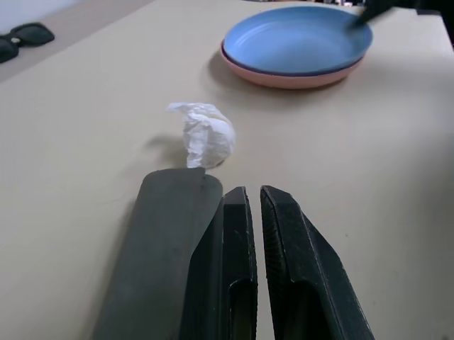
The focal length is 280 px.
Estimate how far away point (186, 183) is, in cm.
20.0
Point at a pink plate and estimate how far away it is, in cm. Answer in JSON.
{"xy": [284, 77], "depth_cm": 30.7}
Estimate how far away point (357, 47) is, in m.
0.34
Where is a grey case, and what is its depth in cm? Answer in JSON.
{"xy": [159, 240], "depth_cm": 16.9}
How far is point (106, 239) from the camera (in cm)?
20.3
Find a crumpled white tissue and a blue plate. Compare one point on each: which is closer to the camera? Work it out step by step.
Crumpled white tissue: at (204, 134), depth ≈ 22.9 cm
Blue plate: at (298, 39), depth ≈ 39.5 cm
Compare the depths: 22.9 < 39.5
Closer: crumpled white tissue
